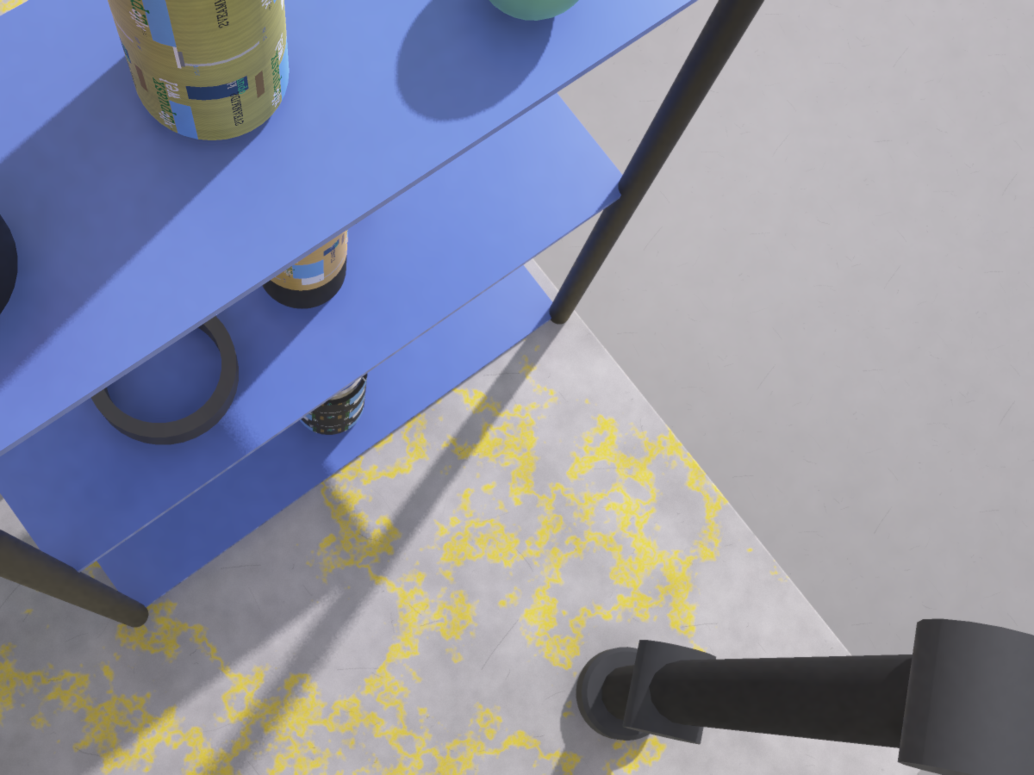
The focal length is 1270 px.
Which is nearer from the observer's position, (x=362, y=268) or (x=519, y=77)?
(x=519, y=77)

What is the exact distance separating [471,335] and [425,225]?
1.013 ft

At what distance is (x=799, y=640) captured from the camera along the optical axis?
1.17 m

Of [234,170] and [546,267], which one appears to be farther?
[546,267]

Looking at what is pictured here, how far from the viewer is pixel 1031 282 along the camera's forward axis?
198.3cm

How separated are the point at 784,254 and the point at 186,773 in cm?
122.8

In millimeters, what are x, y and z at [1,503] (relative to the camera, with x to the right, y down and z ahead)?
(-446, 100, 1095)

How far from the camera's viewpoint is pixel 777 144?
6.491 ft

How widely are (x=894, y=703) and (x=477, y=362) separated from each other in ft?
2.09

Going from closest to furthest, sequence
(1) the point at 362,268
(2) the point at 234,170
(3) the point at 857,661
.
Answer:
(2) the point at 234,170
(3) the point at 857,661
(1) the point at 362,268

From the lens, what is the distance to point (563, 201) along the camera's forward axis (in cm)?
90.3

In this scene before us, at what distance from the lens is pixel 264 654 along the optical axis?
1096 millimetres

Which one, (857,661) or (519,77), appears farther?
(857,661)

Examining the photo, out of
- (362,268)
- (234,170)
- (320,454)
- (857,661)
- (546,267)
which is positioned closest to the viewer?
(234,170)

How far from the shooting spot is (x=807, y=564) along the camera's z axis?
5.976 ft

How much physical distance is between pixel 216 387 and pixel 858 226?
54.43 inches

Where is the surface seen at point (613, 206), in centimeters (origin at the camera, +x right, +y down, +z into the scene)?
(7.1, -13.4, 93.4)

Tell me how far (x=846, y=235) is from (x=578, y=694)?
108.7 centimetres

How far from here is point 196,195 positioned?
0.55 metres

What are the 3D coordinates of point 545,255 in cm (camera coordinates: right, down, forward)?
(4.3, -19.6, 187.9)

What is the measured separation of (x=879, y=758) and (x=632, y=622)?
0.842 ft

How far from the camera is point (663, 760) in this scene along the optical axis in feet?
3.68

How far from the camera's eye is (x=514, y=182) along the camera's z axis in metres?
0.90
